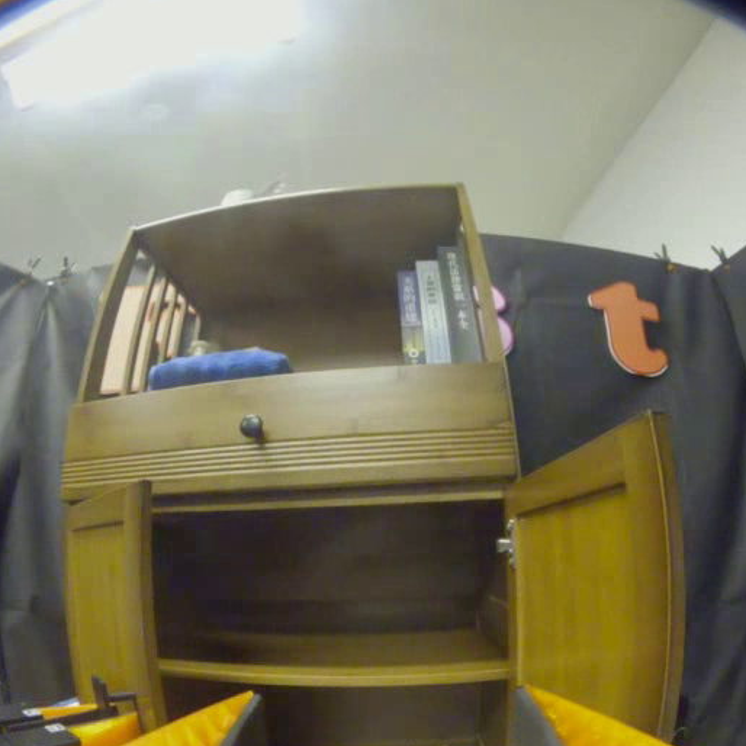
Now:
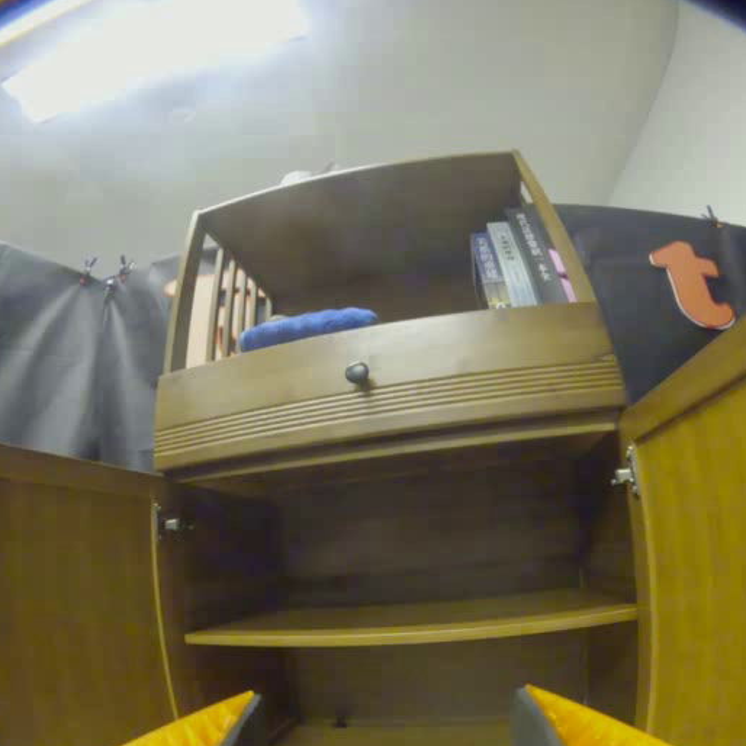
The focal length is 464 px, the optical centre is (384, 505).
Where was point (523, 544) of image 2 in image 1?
[419, 583]
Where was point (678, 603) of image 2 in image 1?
[538, 669]
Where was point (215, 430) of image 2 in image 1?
[117, 468]
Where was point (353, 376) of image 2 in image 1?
[248, 429]
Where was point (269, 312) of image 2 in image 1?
[197, 330]
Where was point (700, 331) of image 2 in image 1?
[627, 379]
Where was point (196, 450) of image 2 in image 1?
[98, 486]
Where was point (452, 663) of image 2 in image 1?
[347, 691]
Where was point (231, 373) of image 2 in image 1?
[137, 411]
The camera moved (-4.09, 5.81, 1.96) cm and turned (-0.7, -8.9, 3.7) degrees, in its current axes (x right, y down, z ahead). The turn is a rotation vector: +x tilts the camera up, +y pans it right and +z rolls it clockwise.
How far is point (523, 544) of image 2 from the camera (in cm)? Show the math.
Same point in image 1: (419, 583)
Lens distortion: too large to triangulate
Depth by eye ≈ 74.3 cm
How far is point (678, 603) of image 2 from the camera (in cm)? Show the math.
Same point in image 1: (538, 669)
Lens distortion: too large to triangulate
Depth by eye ≈ 31.7 cm
